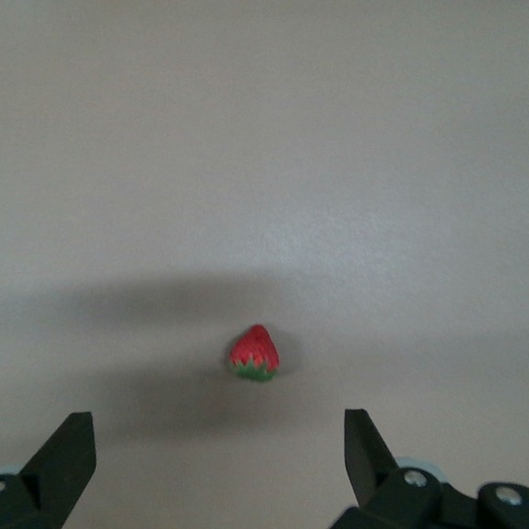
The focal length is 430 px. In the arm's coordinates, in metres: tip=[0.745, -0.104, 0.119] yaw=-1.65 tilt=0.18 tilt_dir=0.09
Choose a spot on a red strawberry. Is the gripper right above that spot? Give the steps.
Red strawberry: at (254, 358)
Spot straight below the gripper: (236, 365)
Gap right in the picture ≈ 0.012 m
Gap up in the picture ≈ 0.005 m
Picture right, in the arm's axes = (cos(yaw), sin(yaw)) = (cos(-1.65), sin(-1.65)) = (-0.079, -0.997)
Picture up, in the arm's axes = (-sin(yaw), cos(yaw)) = (0.997, -0.079)
Move = gap right · picture right + gap up · picture up = 0.012 · (-0.079, -0.997) + 0.005 · (0.997, -0.079) = (0.004, -0.012) m
Goal = tip + move = (0.745, -0.104) + (0.004, -0.012) = (0.749, -0.116) m
Distance to move = √(0.004² + (-0.012)²) = 0.013 m
Lined up (within 0.02 m)? 0.013 < 0.02, so yes
